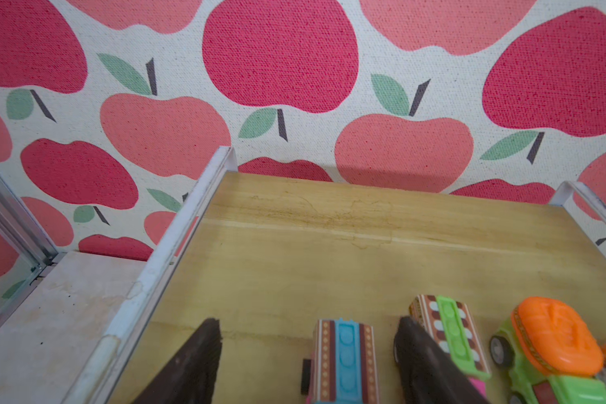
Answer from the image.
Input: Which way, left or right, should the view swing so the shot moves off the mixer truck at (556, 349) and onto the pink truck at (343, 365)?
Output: left
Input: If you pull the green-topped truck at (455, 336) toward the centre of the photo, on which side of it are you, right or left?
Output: left
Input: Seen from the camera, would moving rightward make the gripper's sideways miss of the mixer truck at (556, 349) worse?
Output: no
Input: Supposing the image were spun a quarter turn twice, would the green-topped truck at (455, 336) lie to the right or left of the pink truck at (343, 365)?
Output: left
